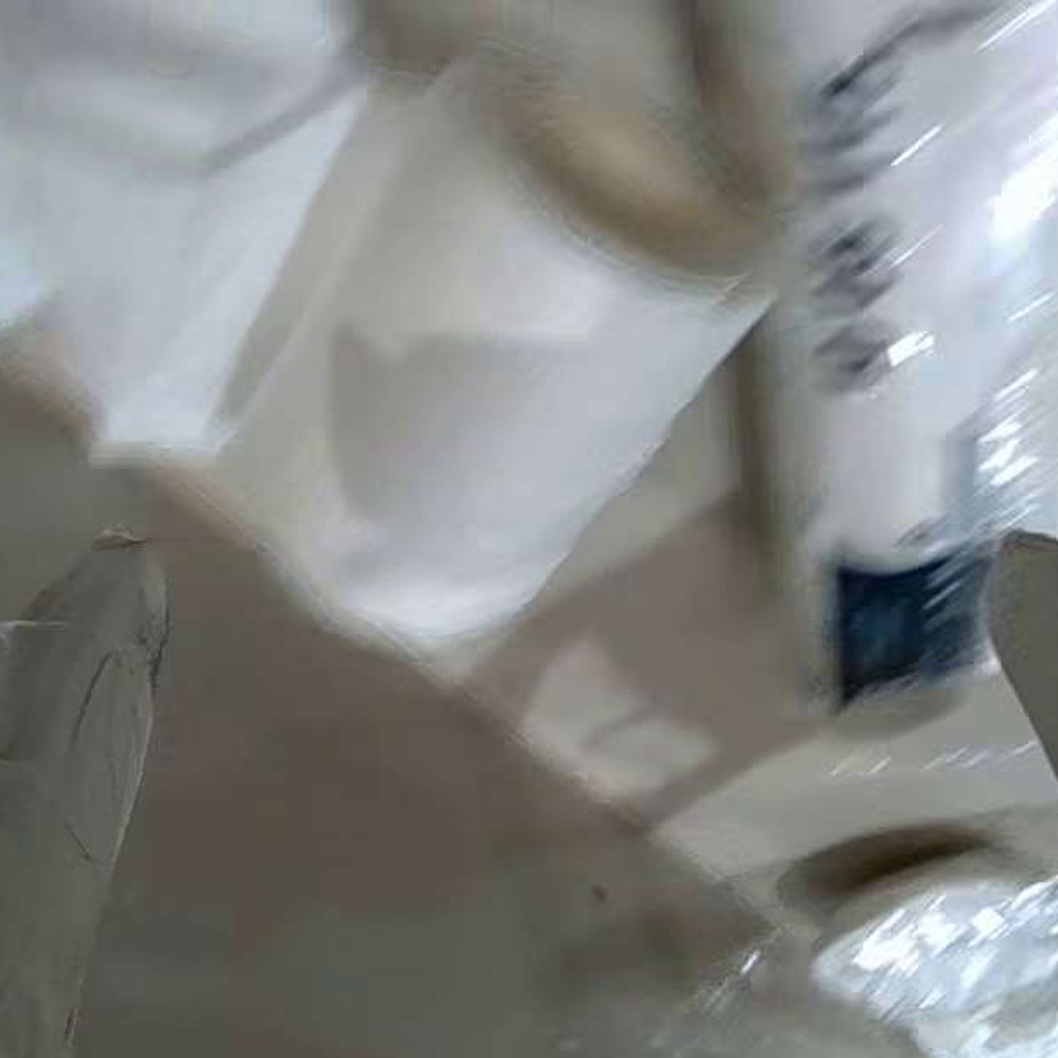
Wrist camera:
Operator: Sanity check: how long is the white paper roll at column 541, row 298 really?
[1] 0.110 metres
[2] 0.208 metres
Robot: [1]
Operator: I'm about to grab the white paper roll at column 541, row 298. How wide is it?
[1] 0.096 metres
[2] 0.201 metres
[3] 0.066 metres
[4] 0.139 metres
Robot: [3]
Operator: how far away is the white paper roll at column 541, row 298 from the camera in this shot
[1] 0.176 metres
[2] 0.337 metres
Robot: [1]
